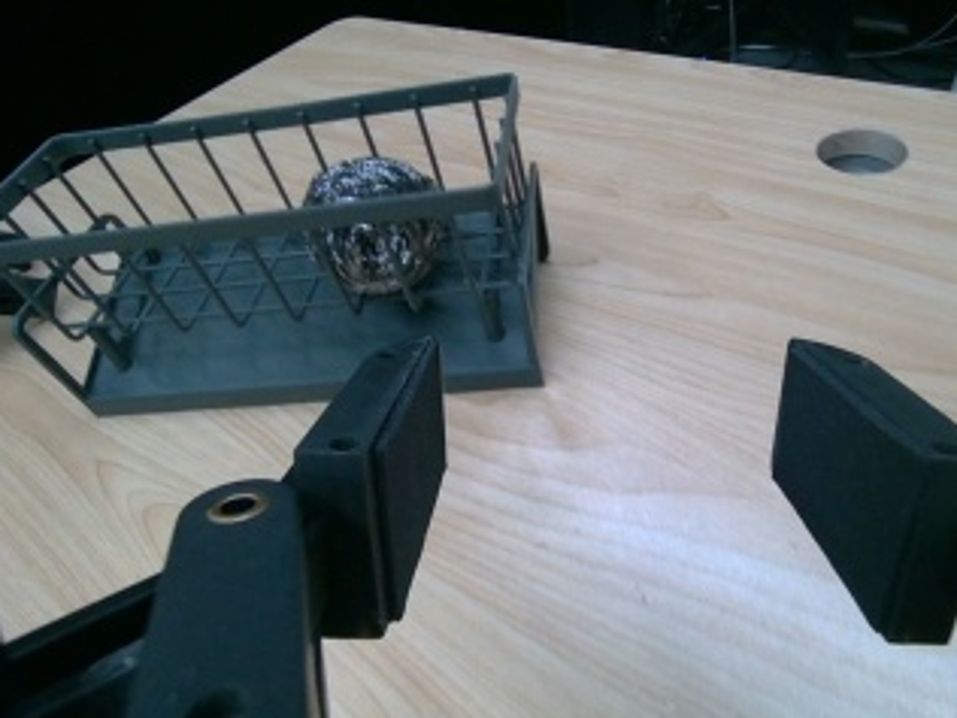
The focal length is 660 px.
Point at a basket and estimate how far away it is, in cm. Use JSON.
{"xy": [143, 228], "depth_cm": 24.1}
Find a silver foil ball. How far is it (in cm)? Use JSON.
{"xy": [377, 252], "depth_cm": 26.1}
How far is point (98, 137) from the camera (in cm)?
31.0
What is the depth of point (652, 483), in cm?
25.6
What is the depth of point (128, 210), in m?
0.469
